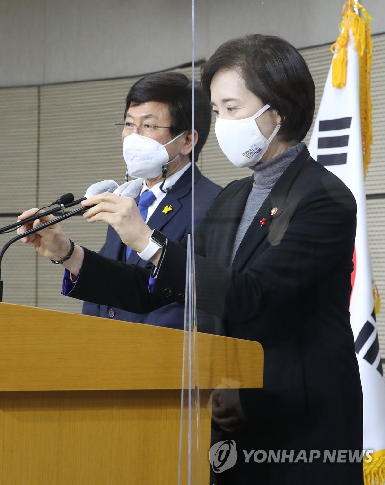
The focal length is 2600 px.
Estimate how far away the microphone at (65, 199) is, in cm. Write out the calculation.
Edges: (53, 203), (72, 193)
Actual size across the line of sight ~ 4.0 cm
Apparent size = sqrt((72 - 53)**2 + (203 - 193)**2) = 21 px
Depth = focal length * actual size / apparent size = 2600 * 4.0 / 21 = 495.2 cm
